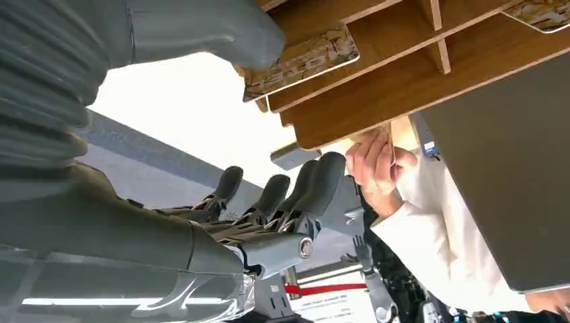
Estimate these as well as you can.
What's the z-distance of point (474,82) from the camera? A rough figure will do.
roughly 6 inches
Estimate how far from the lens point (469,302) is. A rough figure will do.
roughly 27 inches
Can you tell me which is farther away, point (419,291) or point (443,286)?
point (419,291)
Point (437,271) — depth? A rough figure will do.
roughly 27 inches
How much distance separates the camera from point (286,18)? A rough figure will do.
roughly 6 inches
